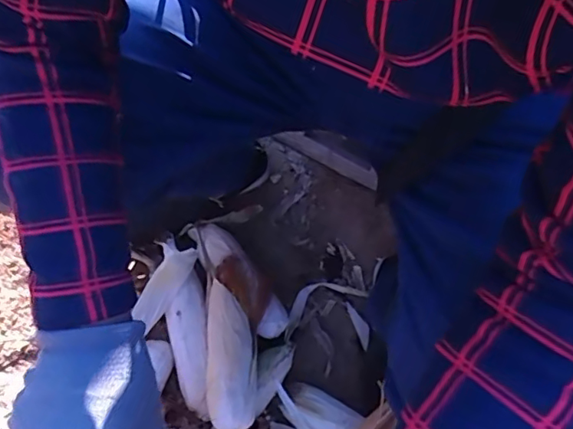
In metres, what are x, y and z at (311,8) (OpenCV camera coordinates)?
(0.013, -0.106, 0.276)

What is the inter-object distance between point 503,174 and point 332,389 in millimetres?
418

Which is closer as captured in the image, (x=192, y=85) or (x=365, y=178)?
(x=192, y=85)

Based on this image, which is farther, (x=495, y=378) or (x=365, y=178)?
(x=365, y=178)

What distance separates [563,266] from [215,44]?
12.22 inches

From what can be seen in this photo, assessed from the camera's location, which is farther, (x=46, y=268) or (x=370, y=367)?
(x=370, y=367)

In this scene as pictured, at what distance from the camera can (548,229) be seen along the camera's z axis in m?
0.251

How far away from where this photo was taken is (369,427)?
0.635 meters

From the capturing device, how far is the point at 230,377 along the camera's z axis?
24.30 inches

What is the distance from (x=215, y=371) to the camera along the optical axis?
62.6cm

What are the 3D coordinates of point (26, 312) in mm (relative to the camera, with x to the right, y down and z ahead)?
(-344, 129, 708)

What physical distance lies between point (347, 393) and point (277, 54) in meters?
0.452

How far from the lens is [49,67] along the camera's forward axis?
328 mm

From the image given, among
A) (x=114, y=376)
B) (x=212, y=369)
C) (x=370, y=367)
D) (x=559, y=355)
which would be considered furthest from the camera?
(x=370, y=367)

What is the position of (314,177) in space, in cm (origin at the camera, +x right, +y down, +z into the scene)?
(4.2, -5.6, 81.3)

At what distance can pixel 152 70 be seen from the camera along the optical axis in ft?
1.379

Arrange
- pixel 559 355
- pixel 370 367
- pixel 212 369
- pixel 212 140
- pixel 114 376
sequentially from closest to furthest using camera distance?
pixel 559 355 → pixel 114 376 → pixel 212 140 → pixel 212 369 → pixel 370 367

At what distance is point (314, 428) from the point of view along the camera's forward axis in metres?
0.651

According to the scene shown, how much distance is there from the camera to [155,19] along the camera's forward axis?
43.0 cm

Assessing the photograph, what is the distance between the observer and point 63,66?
33.5 centimetres

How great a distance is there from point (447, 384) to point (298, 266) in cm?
50.5

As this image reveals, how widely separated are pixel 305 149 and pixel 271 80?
0.371 metres

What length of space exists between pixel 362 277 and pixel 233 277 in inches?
7.59
